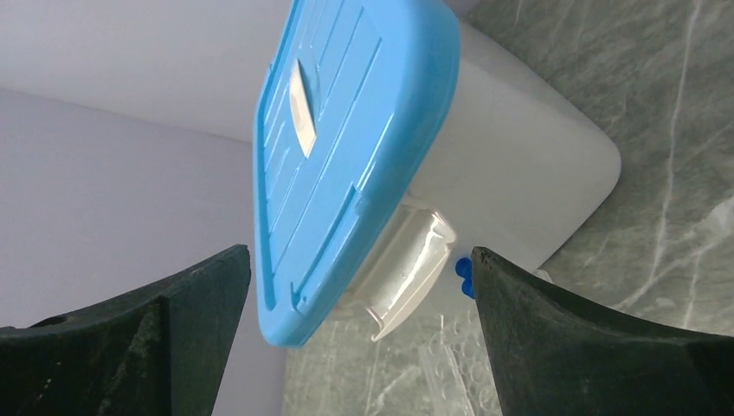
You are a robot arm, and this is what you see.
the blue lid at (373, 51) z-depth (millimetres): 185
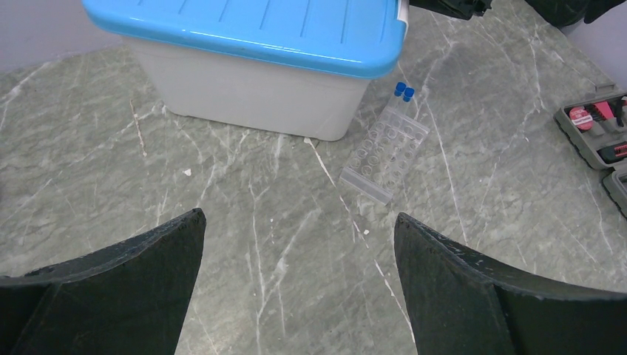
the small blue cap at (410, 90) z-depth (millimetres): 434
